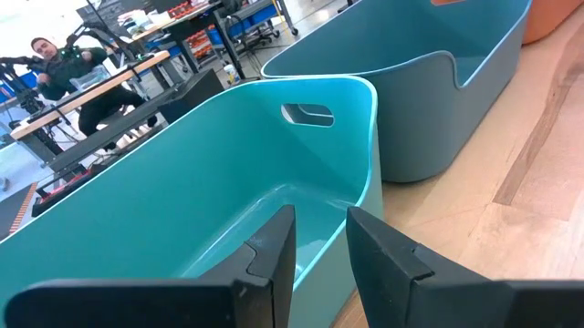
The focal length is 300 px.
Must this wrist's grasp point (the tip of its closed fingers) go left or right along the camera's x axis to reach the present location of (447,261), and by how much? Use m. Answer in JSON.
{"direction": "right", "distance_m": 0.024}

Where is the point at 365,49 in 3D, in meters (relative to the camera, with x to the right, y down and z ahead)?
(0.098, -0.161, 0.406)

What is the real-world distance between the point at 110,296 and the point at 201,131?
0.259 meters

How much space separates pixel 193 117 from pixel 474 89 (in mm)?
242

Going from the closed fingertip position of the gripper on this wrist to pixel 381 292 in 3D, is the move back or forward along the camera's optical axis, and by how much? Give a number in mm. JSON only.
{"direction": "back", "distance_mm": 35}

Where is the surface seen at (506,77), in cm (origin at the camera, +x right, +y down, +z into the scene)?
(22.4, -9.4, 30.9)

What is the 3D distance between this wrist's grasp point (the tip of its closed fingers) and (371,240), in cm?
3.2

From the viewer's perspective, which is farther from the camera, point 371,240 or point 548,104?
point 548,104

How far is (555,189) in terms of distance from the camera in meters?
0.207

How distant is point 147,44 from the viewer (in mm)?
2672

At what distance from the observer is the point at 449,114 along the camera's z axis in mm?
219

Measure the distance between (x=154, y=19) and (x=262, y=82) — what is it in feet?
10.133

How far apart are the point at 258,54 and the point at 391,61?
4.000 metres

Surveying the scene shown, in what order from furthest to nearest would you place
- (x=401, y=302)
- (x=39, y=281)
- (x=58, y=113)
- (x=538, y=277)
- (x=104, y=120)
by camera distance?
(x=104, y=120) > (x=58, y=113) > (x=39, y=281) > (x=538, y=277) > (x=401, y=302)

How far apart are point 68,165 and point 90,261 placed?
2.422 m

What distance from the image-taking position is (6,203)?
337.0 cm

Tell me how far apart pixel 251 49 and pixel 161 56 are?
2.438 metres

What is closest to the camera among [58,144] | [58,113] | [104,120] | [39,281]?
[39,281]

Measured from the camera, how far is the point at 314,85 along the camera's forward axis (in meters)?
0.218

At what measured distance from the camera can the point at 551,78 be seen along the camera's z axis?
0.298 meters

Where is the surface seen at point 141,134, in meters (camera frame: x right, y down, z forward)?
(-1.330, -0.281, 2.563)

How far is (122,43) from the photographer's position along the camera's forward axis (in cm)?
217.3

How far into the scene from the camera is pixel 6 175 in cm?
377.8

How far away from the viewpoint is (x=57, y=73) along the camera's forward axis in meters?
2.038

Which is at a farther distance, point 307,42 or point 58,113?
point 58,113

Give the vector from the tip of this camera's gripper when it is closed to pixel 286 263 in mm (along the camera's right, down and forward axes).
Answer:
(-12, 6, -33)
